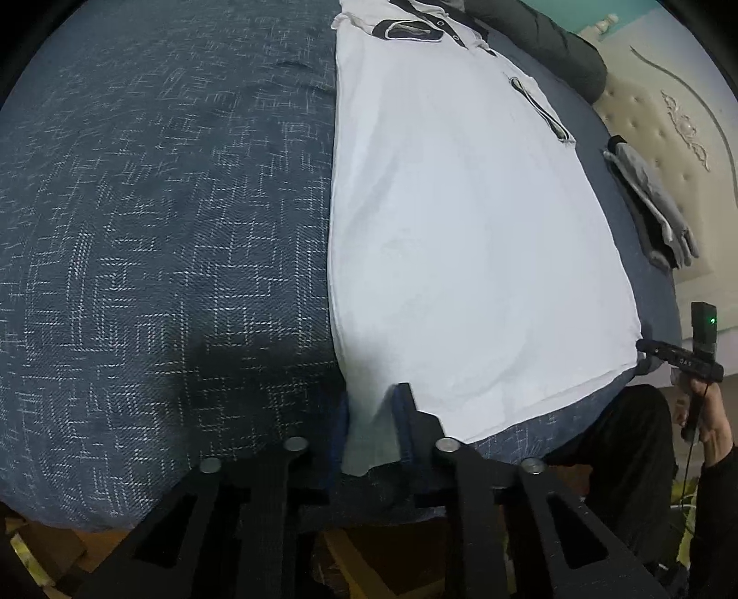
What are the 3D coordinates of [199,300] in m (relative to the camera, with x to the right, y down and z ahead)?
(-0.065, -0.006, 0.096)

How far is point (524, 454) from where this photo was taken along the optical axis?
0.485ft

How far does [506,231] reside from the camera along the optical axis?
18.3cm

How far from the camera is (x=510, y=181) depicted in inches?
7.95

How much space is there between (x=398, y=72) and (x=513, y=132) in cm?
14.9

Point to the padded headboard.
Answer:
(668, 115)

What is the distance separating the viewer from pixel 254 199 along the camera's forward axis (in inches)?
4.43

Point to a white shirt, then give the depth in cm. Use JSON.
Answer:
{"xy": [461, 230], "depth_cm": 16.2}

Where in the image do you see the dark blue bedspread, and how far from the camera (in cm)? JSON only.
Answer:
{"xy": [161, 230], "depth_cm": 9.2}

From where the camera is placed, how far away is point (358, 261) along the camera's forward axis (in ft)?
0.427

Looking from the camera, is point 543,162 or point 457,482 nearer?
point 457,482

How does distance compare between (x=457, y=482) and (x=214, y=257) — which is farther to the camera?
(x=214, y=257)

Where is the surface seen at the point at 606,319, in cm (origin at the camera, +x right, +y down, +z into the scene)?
(26.6, 0.4, 23.4)

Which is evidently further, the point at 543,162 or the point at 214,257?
the point at 543,162

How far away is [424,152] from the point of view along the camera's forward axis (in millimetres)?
165

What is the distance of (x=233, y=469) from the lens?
68 mm

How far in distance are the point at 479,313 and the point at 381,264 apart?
0.065 meters

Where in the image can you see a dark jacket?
(553, 46)

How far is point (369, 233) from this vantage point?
13.5 centimetres

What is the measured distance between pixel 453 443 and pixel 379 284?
0.256ft

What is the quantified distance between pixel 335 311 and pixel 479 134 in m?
0.212
